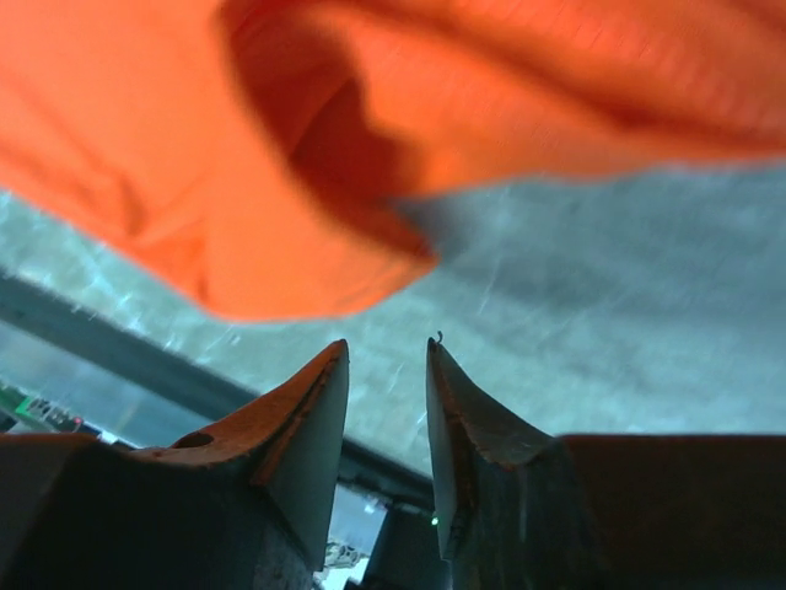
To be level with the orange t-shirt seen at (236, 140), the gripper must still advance 3.7 centimetres.
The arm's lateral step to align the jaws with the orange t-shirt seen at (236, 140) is 4.2 centimetres left.
